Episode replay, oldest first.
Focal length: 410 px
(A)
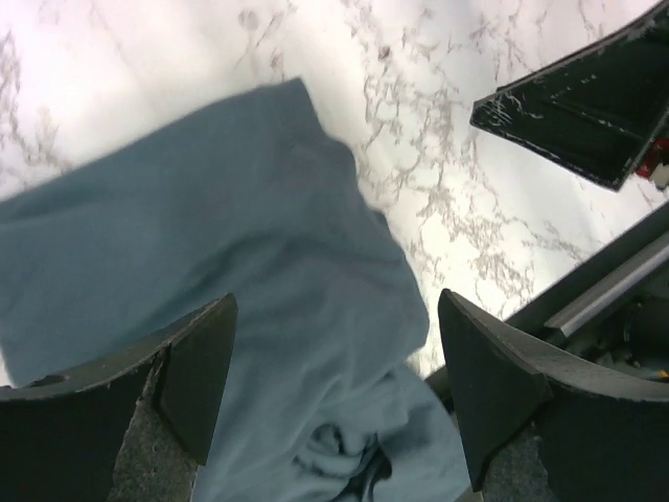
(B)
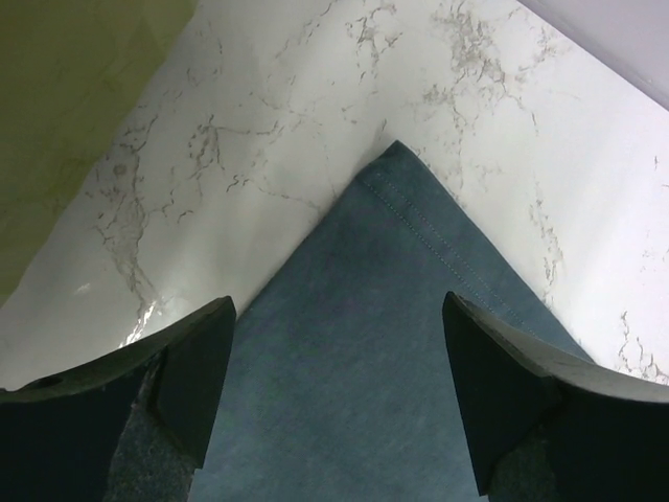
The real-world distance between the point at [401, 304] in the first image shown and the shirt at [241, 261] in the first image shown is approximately 116 mm.
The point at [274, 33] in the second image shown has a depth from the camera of 156 mm.
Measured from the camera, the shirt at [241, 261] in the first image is 223 mm away.
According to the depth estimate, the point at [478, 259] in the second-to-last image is 324 mm from the camera.
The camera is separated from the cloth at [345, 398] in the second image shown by 176 mm.
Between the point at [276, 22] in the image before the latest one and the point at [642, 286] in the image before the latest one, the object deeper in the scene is the point at [642, 286] in the image before the latest one.
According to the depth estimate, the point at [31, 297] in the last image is 148 mm from the camera.
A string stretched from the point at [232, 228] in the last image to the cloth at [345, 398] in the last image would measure 86 mm.
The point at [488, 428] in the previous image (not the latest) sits 99 mm from the camera.
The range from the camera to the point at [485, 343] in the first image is 101 mm.
